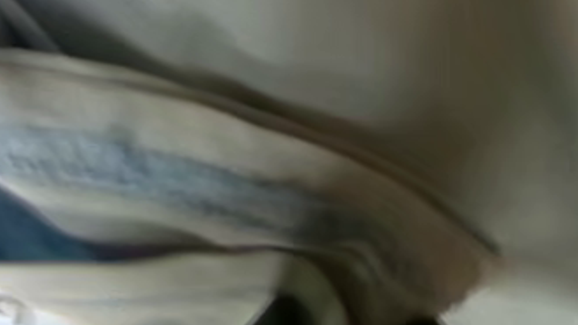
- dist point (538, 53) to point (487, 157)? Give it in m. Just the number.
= 0.023
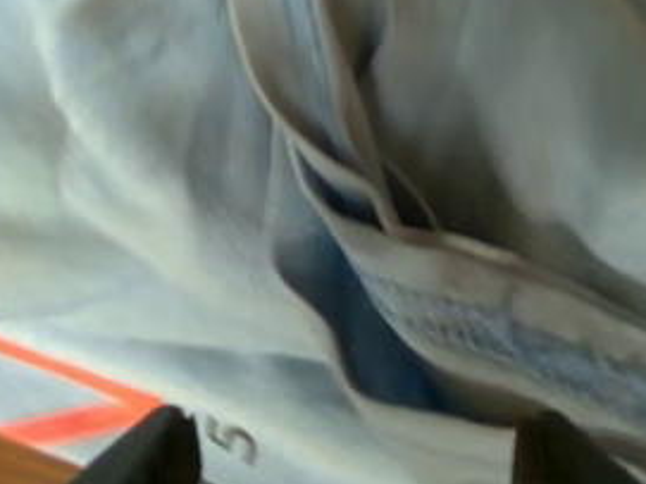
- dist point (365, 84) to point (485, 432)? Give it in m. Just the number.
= 0.076
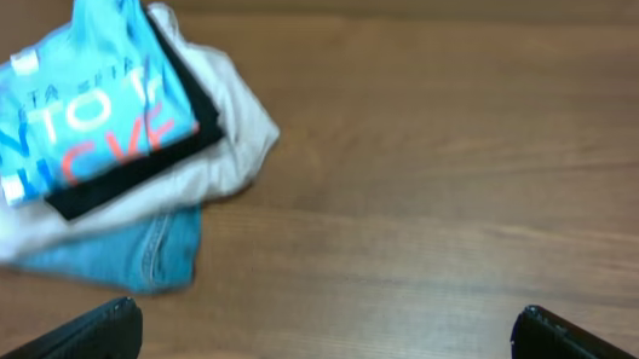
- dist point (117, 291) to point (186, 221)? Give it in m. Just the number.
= 0.102
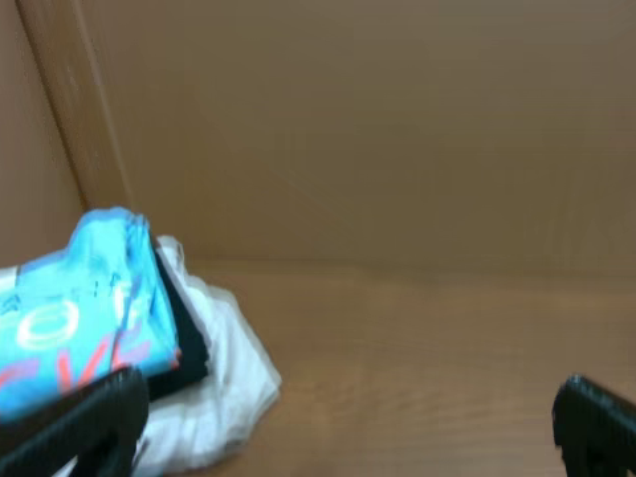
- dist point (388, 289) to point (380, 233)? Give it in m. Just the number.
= 0.086
